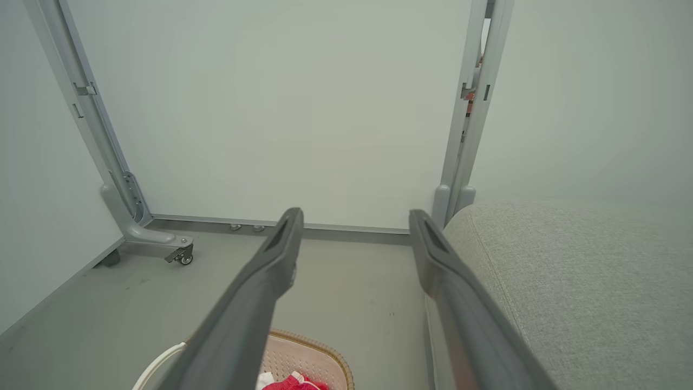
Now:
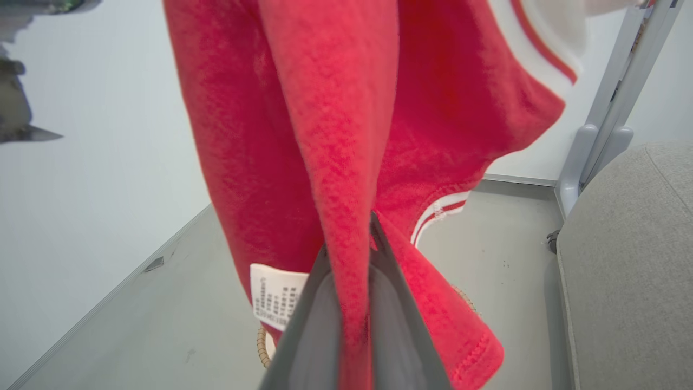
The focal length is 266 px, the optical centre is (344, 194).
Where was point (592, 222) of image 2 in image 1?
hidden
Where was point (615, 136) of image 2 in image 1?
[463, 194]
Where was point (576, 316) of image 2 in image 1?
[436, 361]
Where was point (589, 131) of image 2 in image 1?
[444, 190]
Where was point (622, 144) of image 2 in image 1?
[468, 200]
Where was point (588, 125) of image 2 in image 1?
[442, 185]
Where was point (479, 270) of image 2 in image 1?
[369, 321]
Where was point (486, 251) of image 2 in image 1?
[375, 301]
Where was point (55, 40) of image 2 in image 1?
out of view
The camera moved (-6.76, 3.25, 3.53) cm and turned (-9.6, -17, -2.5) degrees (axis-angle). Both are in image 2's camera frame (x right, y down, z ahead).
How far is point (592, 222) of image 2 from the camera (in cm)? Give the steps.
Same point in image 1: hidden, so can't triangulate
Depth by eye ≈ 36.5 cm
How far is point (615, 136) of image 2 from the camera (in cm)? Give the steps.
Same point in image 1: (463, 194)
Lens distortion: too large to triangulate
Depth by eye ≈ 54.9 cm
